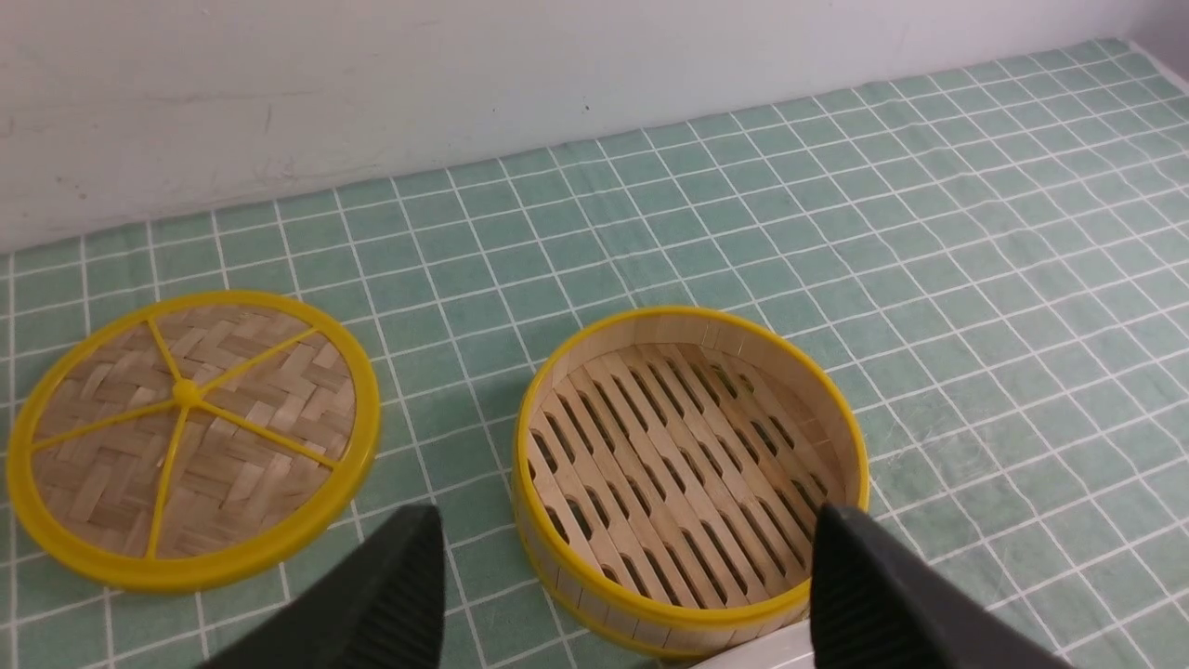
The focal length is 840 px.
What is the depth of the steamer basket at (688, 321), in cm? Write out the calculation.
Actual size ≈ 23.0 cm
Edge pixels: (596, 633), (764, 328)
Size in the image = √((764 − 596)² + (633 − 328)²) = 348 px
Depth = focal length × actual size / size in the image = 840 × 23.0 / 348 = 55.5 cm
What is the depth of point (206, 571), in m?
0.478
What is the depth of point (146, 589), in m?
0.476
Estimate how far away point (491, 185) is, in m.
0.748
